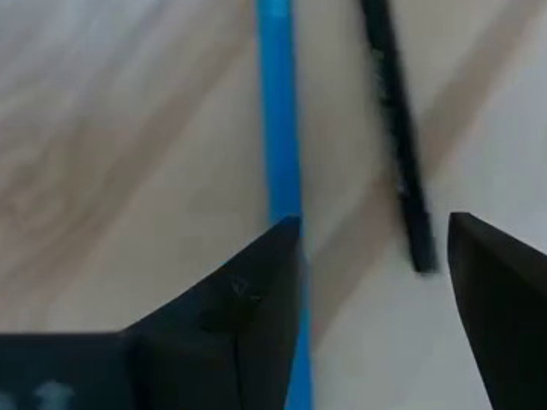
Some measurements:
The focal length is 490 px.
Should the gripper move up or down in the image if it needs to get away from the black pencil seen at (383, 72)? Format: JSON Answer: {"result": "down"}
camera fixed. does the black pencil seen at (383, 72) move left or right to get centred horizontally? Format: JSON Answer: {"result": "left"}
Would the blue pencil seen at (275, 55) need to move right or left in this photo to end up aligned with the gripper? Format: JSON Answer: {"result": "right"}
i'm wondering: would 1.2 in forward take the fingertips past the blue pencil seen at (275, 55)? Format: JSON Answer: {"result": true}
